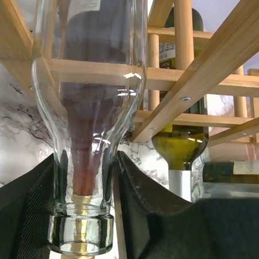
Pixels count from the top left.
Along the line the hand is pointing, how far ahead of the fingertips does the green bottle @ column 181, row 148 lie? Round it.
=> about 9 cm
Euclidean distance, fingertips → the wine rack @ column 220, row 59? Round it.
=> about 9 cm
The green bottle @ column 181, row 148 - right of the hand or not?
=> yes
